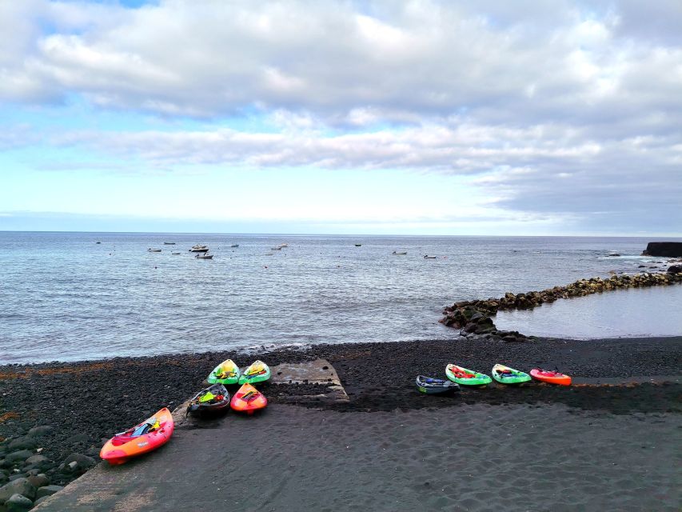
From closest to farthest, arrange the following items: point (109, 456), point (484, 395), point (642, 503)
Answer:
point (642, 503) < point (109, 456) < point (484, 395)

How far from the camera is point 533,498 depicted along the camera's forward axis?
866 centimetres

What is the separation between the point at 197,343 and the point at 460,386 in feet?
48.7

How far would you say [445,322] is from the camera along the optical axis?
97.0ft

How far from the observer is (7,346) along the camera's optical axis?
2312cm

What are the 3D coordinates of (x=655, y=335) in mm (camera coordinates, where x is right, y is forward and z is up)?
(18306, 25531, -4635)

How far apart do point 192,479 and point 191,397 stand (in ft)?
18.3

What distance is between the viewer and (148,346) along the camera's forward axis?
23344 mm

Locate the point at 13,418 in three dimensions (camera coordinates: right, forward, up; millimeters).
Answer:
(-9671, 12961, -4788)

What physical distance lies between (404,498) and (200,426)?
20.9ft

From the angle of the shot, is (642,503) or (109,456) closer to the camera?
(642,503)

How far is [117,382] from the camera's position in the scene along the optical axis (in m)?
16.5

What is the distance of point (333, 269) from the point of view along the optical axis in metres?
73.1

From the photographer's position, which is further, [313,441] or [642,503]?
[313,441]

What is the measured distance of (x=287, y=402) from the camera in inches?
553

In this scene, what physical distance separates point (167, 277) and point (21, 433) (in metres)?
46.8

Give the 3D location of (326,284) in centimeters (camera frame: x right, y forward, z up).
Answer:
(-168, 5106, -331)

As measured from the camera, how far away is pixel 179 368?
18625 millimetres

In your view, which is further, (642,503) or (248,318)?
(248,318)

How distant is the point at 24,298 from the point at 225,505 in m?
38.0

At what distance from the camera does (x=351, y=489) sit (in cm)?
922

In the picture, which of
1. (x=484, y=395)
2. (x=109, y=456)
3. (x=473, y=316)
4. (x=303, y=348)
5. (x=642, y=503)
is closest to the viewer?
(x=642, y=503)

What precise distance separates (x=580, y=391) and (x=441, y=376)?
4661 millimetres
